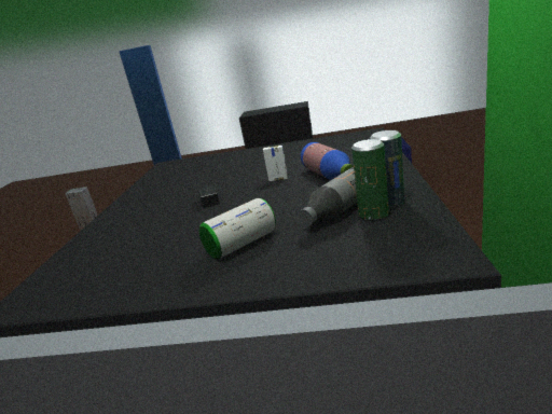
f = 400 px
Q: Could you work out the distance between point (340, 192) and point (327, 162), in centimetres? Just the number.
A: 18
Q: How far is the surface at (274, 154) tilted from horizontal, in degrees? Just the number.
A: 89
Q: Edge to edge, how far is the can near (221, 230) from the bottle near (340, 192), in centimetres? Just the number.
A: 4
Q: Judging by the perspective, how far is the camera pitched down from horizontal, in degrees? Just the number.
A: 23
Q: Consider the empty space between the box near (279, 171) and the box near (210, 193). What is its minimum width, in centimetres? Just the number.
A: 14
